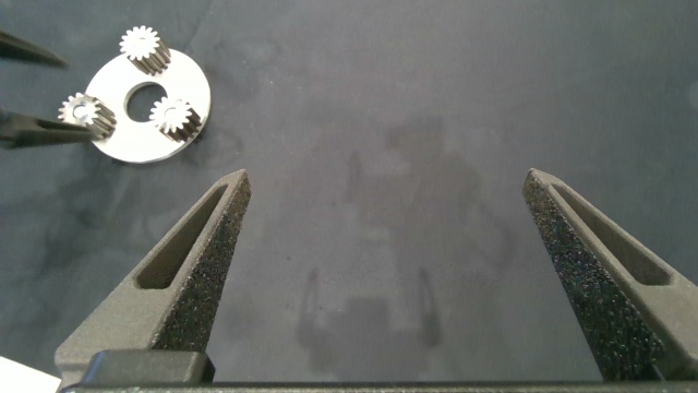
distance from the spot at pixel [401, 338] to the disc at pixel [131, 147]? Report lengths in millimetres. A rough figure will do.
338
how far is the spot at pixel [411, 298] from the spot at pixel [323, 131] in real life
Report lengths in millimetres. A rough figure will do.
194
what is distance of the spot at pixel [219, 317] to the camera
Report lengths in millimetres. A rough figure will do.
338
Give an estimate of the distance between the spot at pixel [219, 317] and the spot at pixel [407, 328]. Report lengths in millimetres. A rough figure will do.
179
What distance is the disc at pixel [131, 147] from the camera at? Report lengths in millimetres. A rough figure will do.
372
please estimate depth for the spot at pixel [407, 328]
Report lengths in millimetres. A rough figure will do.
333
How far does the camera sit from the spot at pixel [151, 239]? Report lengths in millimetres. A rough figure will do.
357
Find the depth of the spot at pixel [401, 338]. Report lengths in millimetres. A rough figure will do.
331
